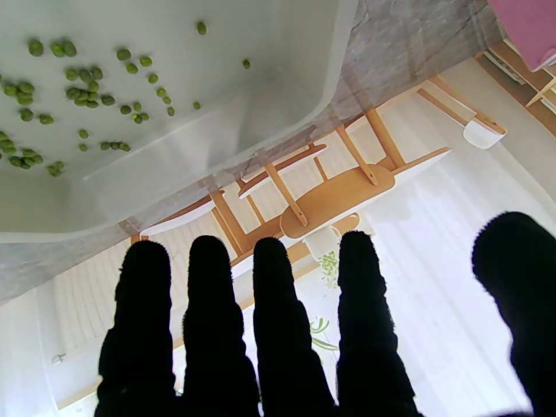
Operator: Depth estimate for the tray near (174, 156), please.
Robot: 25.1 centimeters
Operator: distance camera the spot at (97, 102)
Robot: 18.4 centimeters
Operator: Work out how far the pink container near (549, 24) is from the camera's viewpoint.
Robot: 15.1 centimeters
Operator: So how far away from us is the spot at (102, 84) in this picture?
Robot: 17.5 centimeters
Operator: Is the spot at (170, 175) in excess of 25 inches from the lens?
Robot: no
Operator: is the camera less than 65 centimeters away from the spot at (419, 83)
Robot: yes
